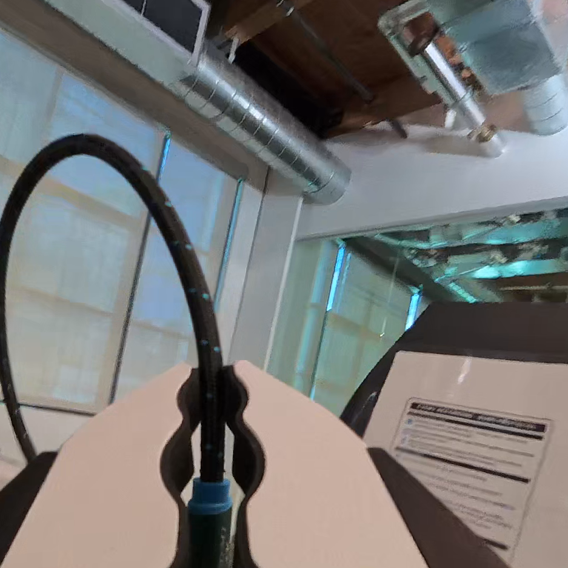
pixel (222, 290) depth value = 3.88 m
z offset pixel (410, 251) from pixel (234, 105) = 1.68 m
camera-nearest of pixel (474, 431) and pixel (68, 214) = pixel (474, 431)
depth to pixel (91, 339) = 3.11 m
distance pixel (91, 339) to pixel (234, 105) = 1.66 m
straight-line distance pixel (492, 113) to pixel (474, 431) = 3.23 m
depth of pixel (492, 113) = 3.33 m
